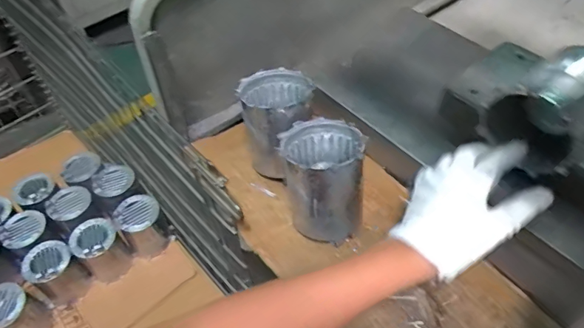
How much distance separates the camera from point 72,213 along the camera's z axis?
94.7 centimetres

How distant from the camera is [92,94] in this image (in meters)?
1.35

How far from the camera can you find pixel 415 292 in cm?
51.0

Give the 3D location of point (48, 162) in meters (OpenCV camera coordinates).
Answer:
(-0.731, -0.003, 1.383)

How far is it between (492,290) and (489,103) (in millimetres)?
209

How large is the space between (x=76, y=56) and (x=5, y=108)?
69.0 centimetres

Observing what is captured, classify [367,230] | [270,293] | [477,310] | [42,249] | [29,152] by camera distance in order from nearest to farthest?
[270,293]
[477,310]
[367,230]
[42,249]
[29,152]

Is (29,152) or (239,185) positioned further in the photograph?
(29,152)

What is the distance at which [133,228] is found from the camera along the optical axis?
912mm

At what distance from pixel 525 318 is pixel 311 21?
526 mm

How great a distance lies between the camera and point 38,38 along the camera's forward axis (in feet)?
3.68

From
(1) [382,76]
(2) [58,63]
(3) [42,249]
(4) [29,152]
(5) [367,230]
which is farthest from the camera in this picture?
(4) [29,152]

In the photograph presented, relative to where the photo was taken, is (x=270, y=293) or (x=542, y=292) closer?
(x=270, y=293)

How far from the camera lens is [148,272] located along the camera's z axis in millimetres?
985

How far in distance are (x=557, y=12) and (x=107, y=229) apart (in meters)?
1.02

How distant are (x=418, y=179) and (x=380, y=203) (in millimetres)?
129

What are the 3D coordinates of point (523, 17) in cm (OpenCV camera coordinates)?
(47.3, -30.0, 94.0)

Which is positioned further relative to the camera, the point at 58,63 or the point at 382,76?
the point at 58,63

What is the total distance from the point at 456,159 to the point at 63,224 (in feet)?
2.63

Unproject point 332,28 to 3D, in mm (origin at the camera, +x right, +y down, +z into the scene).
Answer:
(69, -233, 791)

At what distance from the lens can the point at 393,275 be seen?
1.356ft

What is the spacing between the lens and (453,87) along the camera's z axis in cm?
53.6

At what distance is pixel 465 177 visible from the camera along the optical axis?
1.431ft
